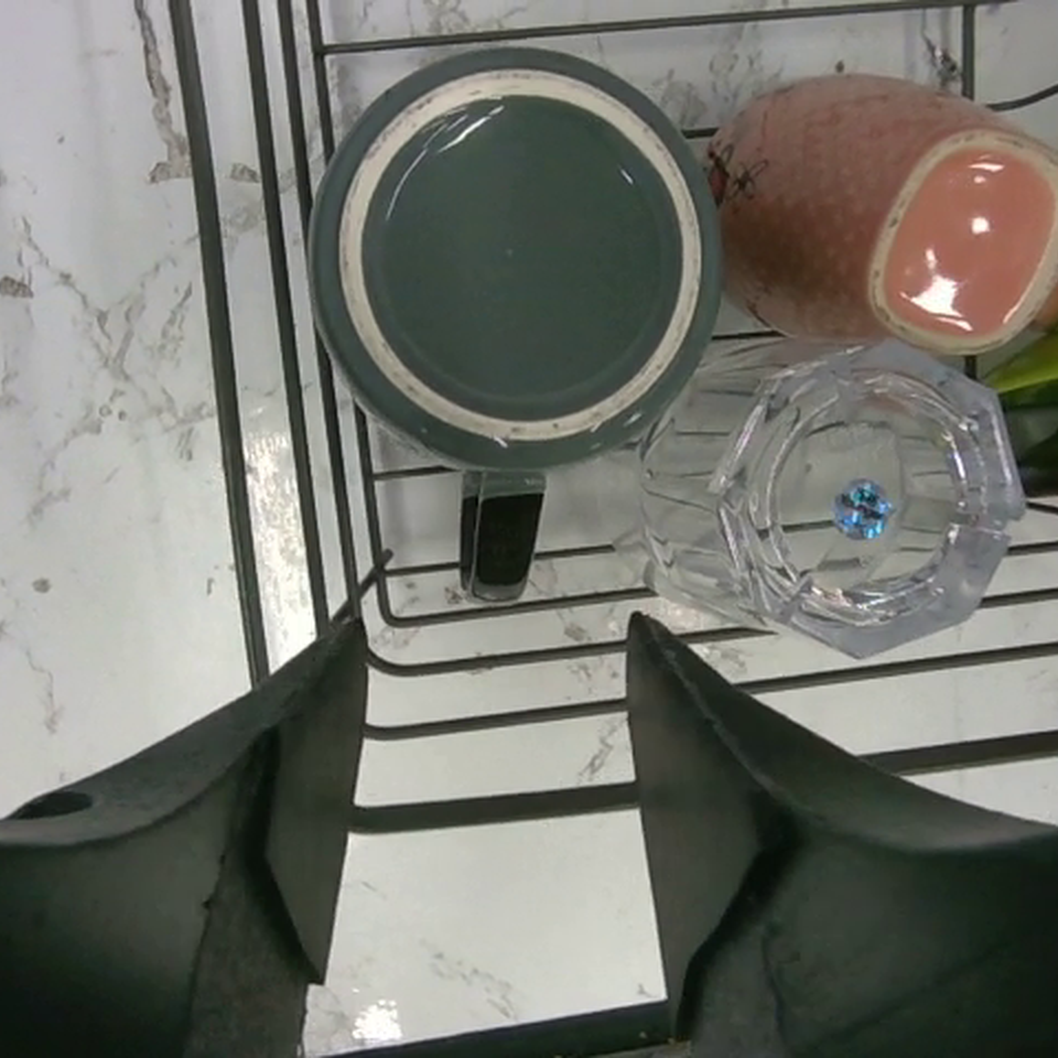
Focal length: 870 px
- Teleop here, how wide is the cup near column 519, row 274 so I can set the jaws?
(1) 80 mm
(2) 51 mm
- 1
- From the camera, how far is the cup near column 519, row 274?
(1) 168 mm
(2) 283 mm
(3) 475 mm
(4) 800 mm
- 1
